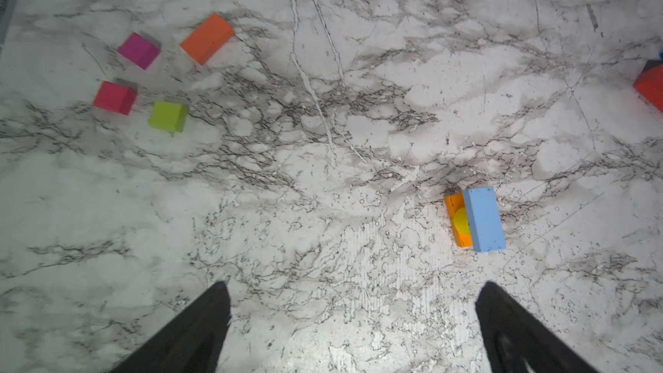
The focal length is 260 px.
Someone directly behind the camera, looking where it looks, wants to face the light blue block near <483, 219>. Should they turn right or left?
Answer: right
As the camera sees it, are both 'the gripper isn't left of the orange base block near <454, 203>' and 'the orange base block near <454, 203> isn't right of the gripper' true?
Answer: no
